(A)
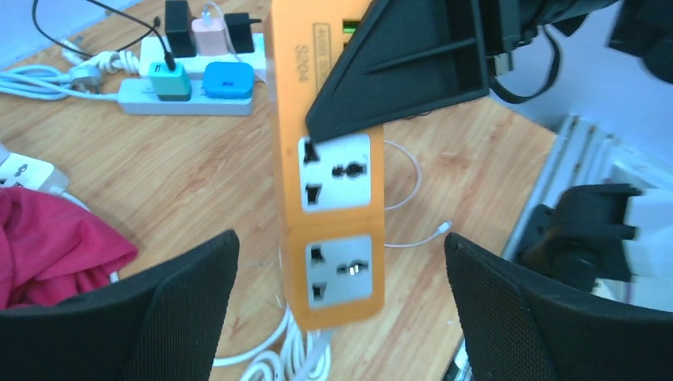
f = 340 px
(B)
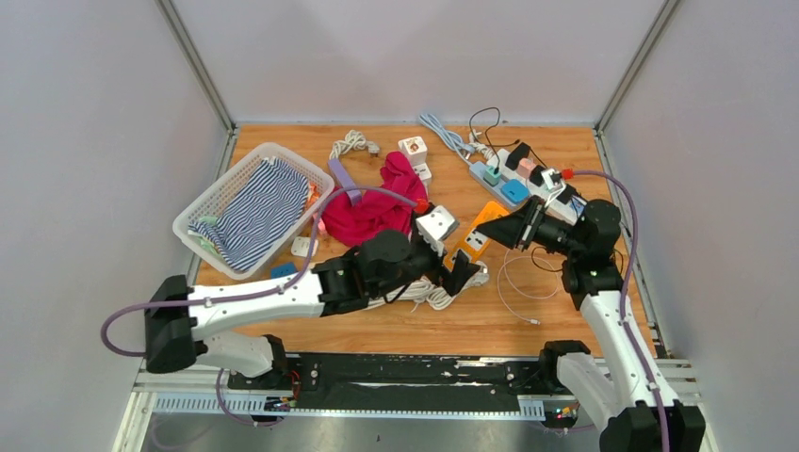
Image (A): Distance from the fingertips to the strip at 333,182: 1 inch.
